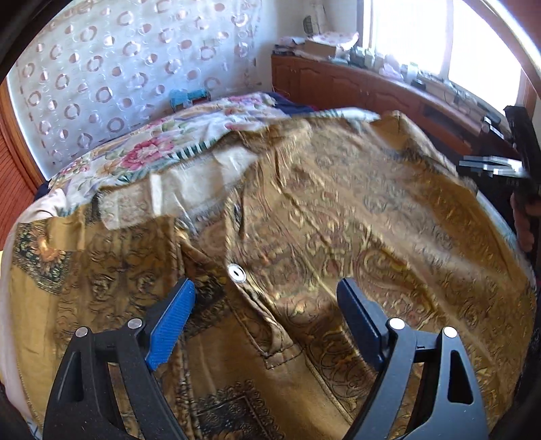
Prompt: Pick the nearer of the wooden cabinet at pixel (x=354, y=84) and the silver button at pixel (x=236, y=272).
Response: The silver button

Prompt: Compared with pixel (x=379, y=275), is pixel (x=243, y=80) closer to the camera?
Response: No

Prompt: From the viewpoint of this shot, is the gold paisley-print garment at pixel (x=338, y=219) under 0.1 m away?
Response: No

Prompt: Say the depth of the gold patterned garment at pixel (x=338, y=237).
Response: About 0.153 m

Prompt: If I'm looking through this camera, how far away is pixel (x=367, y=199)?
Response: About 0.181 m

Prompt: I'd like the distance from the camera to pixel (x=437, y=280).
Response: About 0.125 m

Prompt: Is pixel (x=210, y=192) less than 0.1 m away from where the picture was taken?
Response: No

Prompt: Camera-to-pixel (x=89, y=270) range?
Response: About 0.119 m

